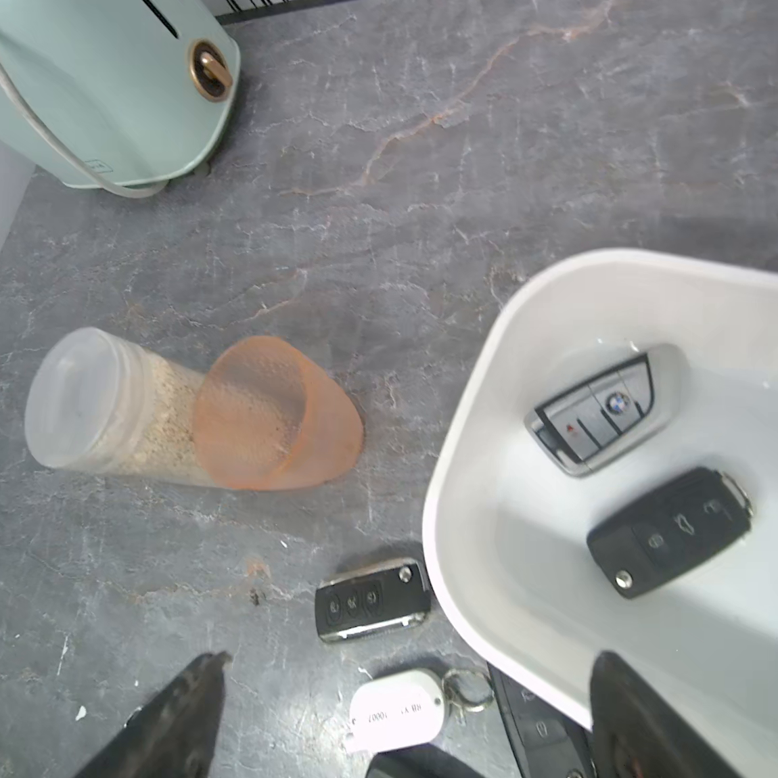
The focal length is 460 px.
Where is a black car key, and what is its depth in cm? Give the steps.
Pixel: (680, 522)
Edge pixels: (603, 570), (739, 489)
Size in the image = sqrt((739 - 603)^2 + (570 - 489)^2) = 158 px
Real size ≈ 6.6 cm
Depth = focal length * real size / size in the image = 460 * 6.6 / 158 = 19.2 cm
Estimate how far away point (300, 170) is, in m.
0.368
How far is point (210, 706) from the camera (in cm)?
8.7
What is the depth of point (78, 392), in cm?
21.4
